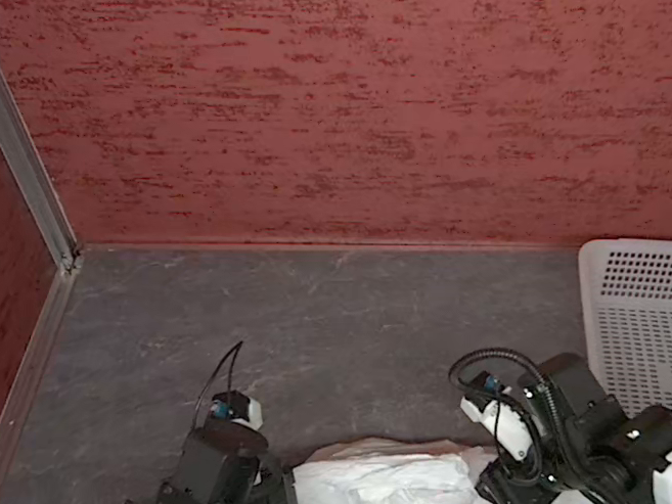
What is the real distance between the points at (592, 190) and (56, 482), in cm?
89.4
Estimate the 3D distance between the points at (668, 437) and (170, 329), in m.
0.776
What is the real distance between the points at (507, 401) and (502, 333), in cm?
37.9
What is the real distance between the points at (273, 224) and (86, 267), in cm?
31.6
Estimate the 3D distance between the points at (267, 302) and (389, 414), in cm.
28.4
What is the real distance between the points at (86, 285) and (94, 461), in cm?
33.6
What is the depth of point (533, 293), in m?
1.198
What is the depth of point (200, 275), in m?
1.206
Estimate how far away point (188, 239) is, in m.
1.266
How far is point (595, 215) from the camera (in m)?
1.222
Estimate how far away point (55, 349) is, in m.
1.131
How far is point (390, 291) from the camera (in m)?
1.193
